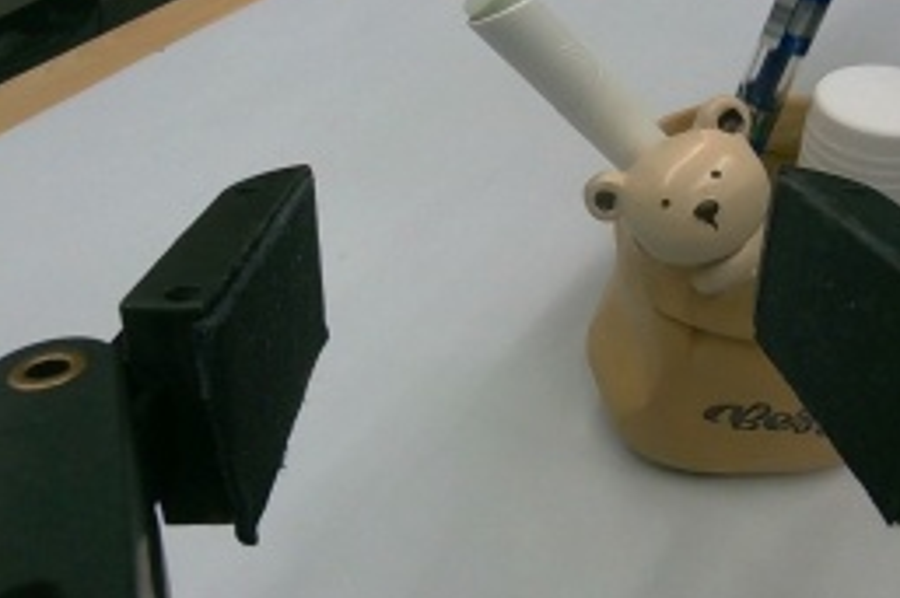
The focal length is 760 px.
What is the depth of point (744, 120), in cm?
14.6
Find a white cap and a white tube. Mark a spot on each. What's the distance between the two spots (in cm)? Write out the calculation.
White cap: at (880, 120), depth ≈ 14.2 cm
White tube: at (516, 19), depth ≈ 12.4 cm
Difference across the image ≈ 7.0 cm
Depth difference = 14.2 - 12.4 = 1.8 cm
Distance = √(difference across the image² + depth difference²) = √(7.0² + 1.8²) = 7.2 cm
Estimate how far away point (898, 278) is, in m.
0.077
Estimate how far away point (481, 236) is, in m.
0.286
